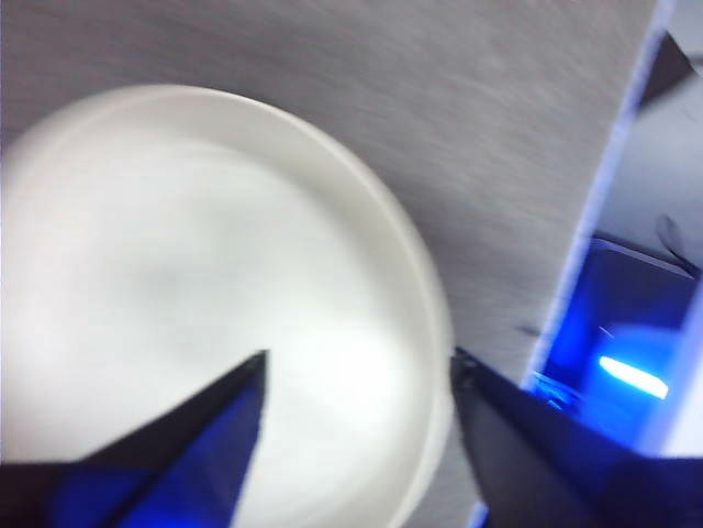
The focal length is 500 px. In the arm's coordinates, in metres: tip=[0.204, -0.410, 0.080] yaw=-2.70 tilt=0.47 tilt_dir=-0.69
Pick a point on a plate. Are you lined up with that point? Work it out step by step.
Plate: pixel (199, 298)
Going straight down, the gripper lands at: (395, 343)
Offset right in the image ≈ -0.083 m
Offset up in the image ≈ 0.018 m
Image right, in the arm's axes = (cos(yaw), sin(yaw)) = (cos(-2.70), sin(-2.70)) = (-0.904, -0.427)
Image up, in the arm's axes = (-sin(yaw), cos(yaw)) = (0.427, -0.904)
Move = offset right × image right + offset up × image up = -0.083 × (-0.904, -0.427) + 0.018 × (0.427, -0.904) = (0.083, 0.019) m
Goal = tip + move = (0.204, -0.410) + (0.083, 0.019) = (0.287, -0.391) m
Distance to move = √(0.083² + 0.019²) = 0.085 m
Lined up (within 0.02 m)? 0.085 ≥ 0.02, so no
